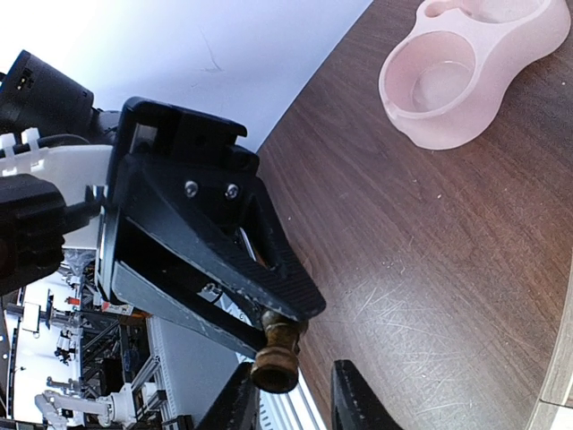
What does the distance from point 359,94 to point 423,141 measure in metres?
0.164

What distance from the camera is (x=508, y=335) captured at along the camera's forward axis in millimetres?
216

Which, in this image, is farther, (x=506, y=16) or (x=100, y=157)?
(x=506, y=16)

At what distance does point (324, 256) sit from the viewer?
414 mm

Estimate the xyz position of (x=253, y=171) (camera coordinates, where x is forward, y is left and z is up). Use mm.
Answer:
(147, 18, 20)

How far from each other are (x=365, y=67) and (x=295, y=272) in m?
0.448

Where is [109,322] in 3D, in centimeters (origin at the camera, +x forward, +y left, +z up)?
(288.7, 206.7, -125.4)

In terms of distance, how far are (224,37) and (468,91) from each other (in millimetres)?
437

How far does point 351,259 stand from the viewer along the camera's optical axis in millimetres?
381

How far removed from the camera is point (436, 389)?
0.250 metres

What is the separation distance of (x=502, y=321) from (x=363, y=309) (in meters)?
0.165

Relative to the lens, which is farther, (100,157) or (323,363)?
(323,363)

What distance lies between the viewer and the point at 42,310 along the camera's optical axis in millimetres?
2342

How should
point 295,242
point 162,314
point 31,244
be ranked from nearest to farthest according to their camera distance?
point 31,244, point 162,314, point 295,242

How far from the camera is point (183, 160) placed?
12.5 cm

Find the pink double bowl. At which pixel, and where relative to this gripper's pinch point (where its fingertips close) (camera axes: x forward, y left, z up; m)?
(457, 76), offset (0.225, -0.207, 0.225)

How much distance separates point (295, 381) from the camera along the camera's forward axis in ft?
0.249

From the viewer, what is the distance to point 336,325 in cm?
36.9
